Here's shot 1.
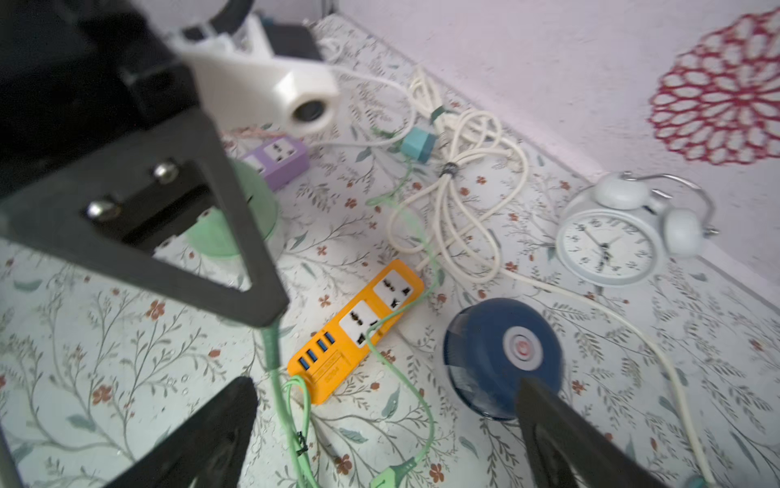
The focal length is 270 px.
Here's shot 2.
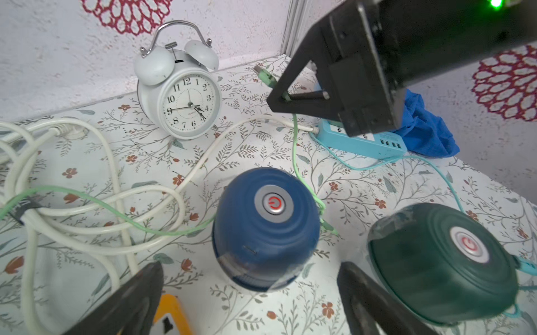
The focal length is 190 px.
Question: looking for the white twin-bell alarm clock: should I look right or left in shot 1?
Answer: right

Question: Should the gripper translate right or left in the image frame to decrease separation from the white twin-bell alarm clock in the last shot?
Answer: left

